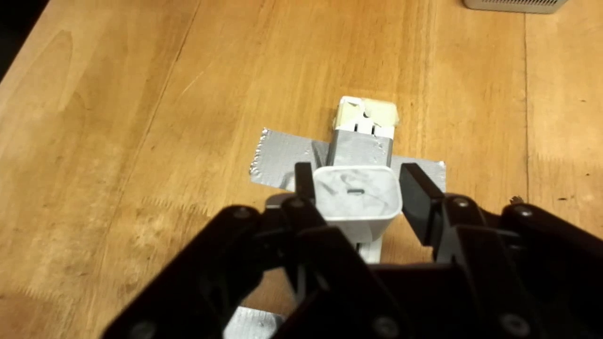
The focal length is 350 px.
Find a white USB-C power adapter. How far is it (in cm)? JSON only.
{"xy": [360, 205], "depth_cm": 15.8}
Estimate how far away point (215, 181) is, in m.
0.27
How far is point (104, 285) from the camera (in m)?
0.25
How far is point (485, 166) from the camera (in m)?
0.27
